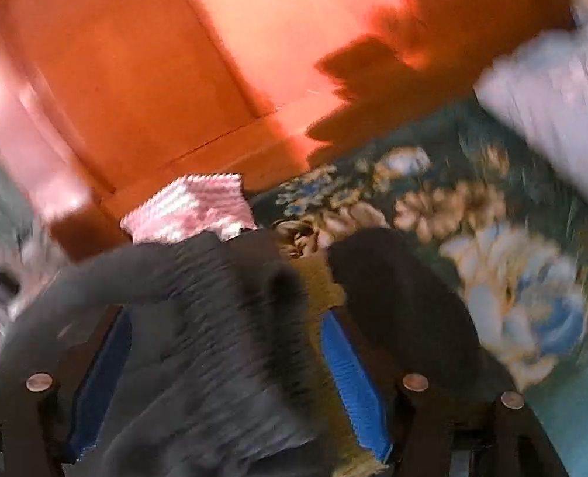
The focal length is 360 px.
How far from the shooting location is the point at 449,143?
1.651ft

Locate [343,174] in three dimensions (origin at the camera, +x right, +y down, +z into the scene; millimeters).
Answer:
(78, -97, 548)

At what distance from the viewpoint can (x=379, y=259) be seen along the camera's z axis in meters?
0.277

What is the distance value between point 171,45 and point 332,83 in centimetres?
24.4

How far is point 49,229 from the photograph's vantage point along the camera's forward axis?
0.549m

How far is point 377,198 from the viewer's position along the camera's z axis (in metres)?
0.490

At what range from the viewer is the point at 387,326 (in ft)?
0.765

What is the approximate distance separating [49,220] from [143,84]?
320 mm

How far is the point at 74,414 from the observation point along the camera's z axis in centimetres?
6.2

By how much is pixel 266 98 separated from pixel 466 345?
425 mm

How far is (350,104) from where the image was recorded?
0.541m

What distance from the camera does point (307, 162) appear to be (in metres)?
0.586

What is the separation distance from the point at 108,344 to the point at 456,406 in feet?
0.307

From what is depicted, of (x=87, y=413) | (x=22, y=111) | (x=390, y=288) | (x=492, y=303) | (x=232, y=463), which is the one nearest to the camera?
(x=87, y=413)

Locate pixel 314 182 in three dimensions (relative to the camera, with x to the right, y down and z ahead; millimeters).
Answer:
(33, -88, 564)

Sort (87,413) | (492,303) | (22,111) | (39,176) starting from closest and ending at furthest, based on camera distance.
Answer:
(87,413) → (492,303) → (22,111) → (39,176)

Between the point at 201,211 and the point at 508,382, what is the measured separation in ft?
1.545

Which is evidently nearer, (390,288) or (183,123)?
(390,288)

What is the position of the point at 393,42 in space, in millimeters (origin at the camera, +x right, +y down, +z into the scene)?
(170, -300, 492)

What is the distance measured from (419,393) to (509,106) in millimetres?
516

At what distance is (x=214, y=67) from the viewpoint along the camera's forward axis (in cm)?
45.1

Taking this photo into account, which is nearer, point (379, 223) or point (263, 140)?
point (379, 223)

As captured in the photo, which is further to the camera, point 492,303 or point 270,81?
point 270,81
